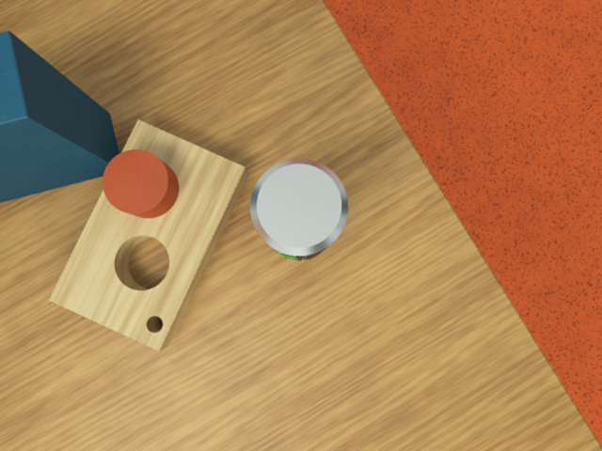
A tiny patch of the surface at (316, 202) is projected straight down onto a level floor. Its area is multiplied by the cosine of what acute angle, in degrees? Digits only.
0
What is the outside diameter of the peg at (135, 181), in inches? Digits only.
1.8
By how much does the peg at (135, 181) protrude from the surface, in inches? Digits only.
1.2
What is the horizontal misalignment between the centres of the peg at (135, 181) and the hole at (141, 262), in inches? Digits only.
2.2
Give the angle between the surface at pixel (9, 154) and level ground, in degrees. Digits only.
90
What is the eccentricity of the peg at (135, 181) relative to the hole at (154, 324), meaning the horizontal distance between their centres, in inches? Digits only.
4.0
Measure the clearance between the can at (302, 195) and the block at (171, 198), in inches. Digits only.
1.1
